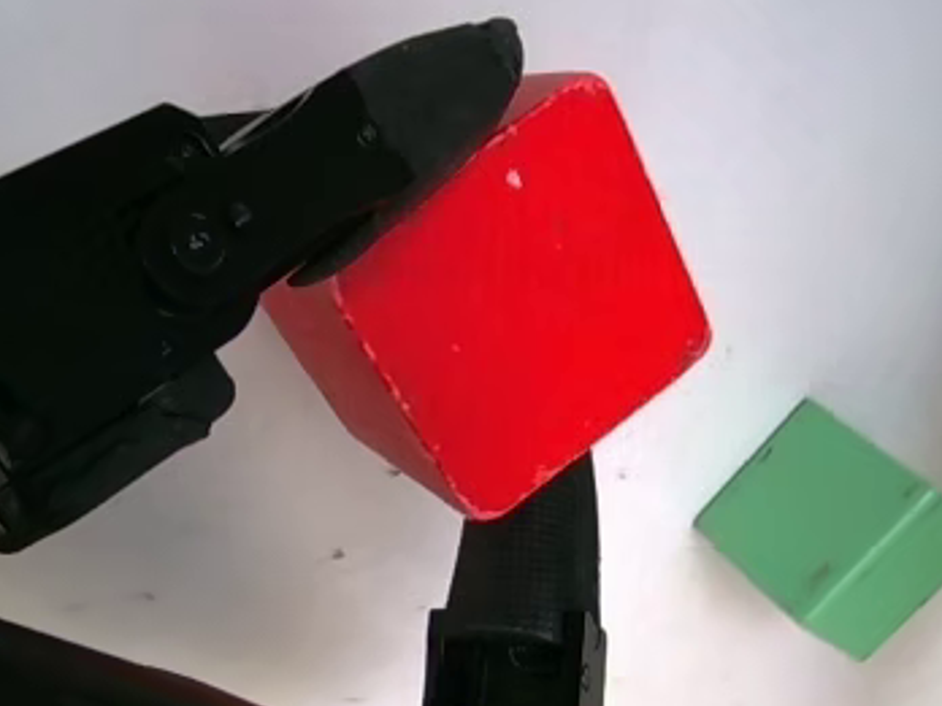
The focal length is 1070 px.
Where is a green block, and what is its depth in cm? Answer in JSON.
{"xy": [829, 523], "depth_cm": 28.3}
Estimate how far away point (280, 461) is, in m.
0.235
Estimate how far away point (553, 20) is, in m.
0.197
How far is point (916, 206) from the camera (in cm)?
27.2
